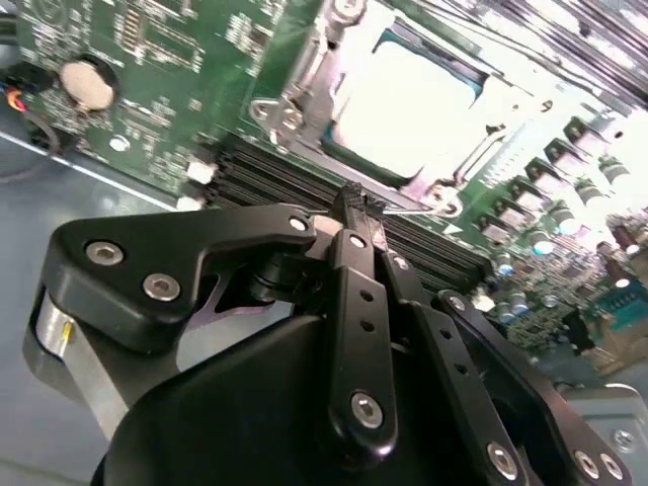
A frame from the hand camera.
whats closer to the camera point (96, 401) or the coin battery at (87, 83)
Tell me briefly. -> Point (96, 401) is nearer the lens.
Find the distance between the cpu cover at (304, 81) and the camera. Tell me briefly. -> I'd estimate 14.8 centimetres.
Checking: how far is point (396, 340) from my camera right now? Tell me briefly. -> 9.9 centimetres or so.
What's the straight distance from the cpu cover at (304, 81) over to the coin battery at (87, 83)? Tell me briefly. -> It comes to 8.7 centimetres.
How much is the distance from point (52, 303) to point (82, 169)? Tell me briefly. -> approx 13.9 centimetres
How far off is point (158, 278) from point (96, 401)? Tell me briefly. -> My estimate is 2.2 centimetres.
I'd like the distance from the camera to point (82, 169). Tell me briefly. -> Approximately 18.5 centimetres.
